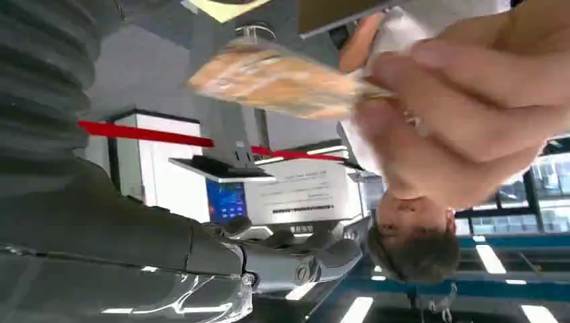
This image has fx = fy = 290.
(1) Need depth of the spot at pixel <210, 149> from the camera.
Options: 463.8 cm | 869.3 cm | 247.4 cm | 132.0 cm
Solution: 132.0 cm
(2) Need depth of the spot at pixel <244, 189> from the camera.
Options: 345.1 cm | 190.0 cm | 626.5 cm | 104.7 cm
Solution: 626.5 cm
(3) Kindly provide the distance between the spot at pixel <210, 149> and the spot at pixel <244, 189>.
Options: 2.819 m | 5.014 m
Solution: 5.014 m
